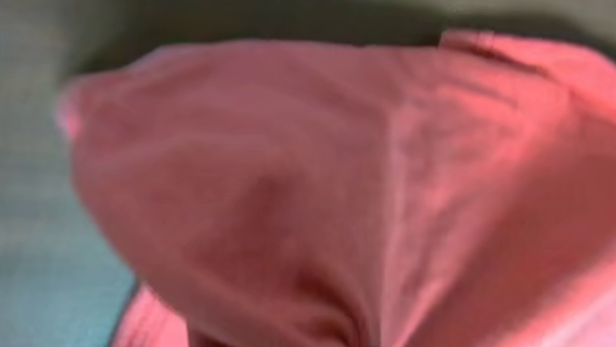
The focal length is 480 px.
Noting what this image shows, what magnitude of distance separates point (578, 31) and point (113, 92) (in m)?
0.181

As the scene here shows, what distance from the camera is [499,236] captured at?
7.75 inches

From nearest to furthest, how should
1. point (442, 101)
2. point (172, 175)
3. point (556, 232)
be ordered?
point (172, 175), point (442, 101), point (556, 232)

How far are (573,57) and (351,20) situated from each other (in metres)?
0.095

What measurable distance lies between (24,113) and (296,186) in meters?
0.087

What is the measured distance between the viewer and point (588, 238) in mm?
205

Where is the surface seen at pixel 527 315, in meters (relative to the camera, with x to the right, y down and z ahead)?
(0.096, 0.062, 0.199)

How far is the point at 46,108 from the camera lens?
0.160m

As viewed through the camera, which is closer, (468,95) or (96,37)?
(96,37)

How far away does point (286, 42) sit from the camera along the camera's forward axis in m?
0.170

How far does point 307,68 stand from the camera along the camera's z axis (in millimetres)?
168

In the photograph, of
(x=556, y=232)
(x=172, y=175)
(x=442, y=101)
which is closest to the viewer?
(x=172, y=175)

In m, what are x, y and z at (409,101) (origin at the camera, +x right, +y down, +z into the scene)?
(0.037, -0.026, 0.175)

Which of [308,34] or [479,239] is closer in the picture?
[308,34]

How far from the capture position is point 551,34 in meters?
0.192

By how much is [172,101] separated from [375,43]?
7.4 centimetres

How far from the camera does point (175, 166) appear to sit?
6.14 inches

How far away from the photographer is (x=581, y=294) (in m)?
0.205

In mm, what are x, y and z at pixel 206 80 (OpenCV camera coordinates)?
(-32, -30, 162)

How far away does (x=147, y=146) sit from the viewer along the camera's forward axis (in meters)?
0.157

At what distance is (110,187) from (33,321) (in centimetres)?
5.8

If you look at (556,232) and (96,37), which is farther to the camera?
(556,232)

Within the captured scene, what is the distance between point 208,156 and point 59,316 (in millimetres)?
79
